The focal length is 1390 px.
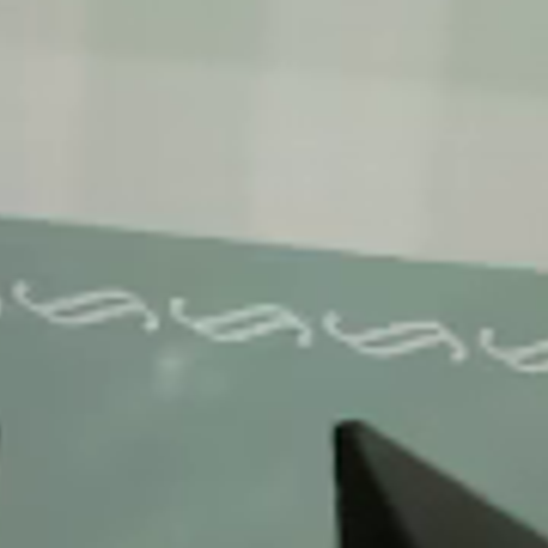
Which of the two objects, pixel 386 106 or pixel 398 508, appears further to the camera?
pixel 386 106

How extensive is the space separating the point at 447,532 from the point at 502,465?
0.614 feet

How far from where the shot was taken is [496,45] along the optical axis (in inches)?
12.84

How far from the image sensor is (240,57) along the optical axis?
1.050ft

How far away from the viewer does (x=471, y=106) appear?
1.075 feet

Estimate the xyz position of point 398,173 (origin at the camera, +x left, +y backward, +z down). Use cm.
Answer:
(-2.9, -32.8, -2.4)

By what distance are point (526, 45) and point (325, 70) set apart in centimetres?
4.7

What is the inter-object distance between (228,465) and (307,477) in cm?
1.9

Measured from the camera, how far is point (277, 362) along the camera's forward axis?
33.4 cm

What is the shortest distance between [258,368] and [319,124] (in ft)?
0.20

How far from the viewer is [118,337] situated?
0.33 meters

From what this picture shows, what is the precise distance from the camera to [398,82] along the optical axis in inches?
12.79

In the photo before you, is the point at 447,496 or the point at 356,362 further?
the point at 356,362

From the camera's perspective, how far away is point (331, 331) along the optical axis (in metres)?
0.33

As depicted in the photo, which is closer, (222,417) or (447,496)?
(447,496)

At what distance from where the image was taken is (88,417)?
330 millimetres

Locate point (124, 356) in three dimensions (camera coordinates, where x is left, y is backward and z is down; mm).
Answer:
(35, -329, 19)

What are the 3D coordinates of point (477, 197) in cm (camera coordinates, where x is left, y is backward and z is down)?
(-4.7, -33.1, -1.8)

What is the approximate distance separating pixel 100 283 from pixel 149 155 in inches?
1.27

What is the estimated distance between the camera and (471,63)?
326 mm

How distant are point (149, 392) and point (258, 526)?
0.04m
